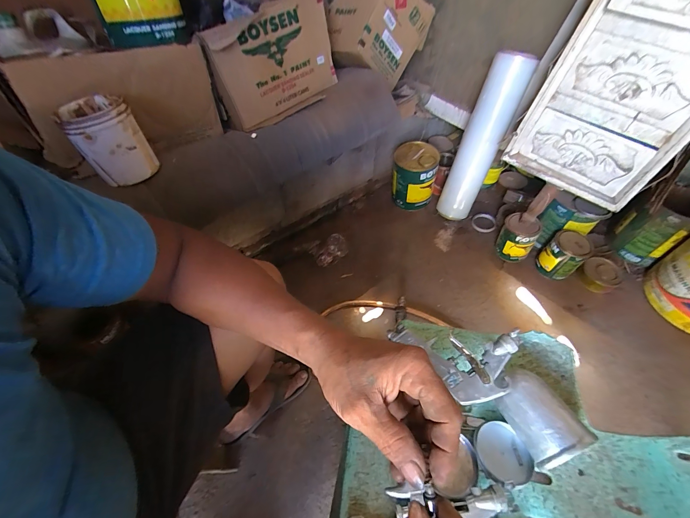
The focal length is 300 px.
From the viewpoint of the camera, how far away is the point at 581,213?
34.11 inches

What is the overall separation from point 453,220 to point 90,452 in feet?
3.705

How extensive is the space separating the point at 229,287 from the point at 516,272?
0.955 m

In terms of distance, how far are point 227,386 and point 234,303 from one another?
17.6cm

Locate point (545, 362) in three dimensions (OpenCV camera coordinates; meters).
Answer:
(0.312, 0.160, 0.465)

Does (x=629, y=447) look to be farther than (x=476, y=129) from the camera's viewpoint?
No

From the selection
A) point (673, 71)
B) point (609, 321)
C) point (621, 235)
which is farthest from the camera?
point (621, 235)

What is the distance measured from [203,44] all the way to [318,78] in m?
0.300

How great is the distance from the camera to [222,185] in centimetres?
66.4

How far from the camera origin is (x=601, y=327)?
86.7 centimetres

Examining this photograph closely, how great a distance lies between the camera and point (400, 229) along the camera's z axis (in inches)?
44.26

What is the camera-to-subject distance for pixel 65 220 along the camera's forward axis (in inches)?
8.80

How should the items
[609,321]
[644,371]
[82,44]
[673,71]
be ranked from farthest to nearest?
1. [609,321]
2. [644,371]
3. [82,44]
4. [673,71]

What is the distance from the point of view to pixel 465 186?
1059 millimetres

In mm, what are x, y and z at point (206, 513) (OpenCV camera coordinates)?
(-295, 543, 639)

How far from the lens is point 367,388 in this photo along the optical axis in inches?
9.18

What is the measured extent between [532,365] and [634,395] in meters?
0.556

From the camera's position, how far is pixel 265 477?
675mm

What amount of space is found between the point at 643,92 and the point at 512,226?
1.373 ft

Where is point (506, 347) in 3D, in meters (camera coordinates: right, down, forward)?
(0.224, 0.122, 0.413)

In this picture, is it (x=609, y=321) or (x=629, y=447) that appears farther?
(x=609, y=321)

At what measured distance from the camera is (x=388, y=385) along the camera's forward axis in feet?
0.778

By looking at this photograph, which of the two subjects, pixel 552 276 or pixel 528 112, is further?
pixel 552 276
